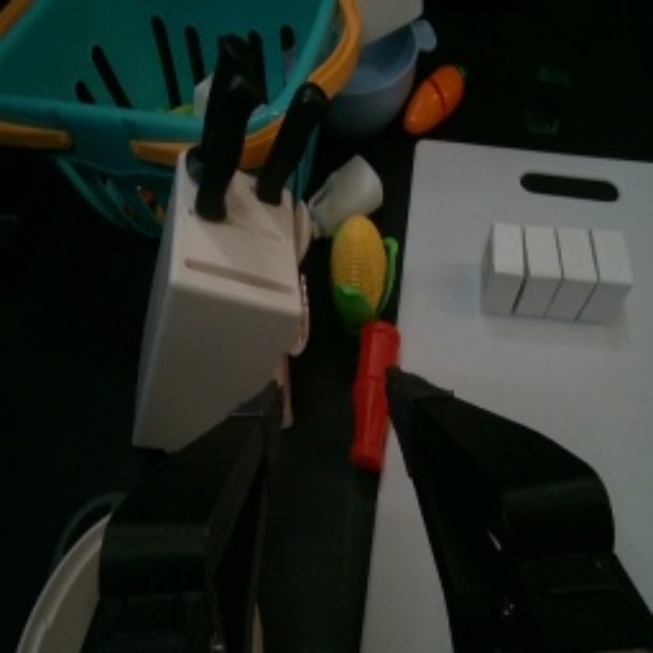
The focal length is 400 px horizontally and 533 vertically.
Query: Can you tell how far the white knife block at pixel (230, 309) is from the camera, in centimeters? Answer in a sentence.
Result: From the viewpoint of this photo, the white knife block at pixel (230, 309) is 18.6 cm away.
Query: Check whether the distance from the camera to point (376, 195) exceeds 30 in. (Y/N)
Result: N
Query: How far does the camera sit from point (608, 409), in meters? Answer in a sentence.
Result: From the viewpoint of this photo, point (608, 409) is 0.265 m away.
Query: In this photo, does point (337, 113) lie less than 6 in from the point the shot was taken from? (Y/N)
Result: N
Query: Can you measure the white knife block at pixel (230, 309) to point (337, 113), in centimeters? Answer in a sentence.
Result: distance from the white knife block at pixel (230, 309) to point (337, 113) is roughly 24.5 cm
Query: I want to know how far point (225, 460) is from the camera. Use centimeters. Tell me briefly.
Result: Measured from the camera, point (225, 460) is 9.2 cm away.
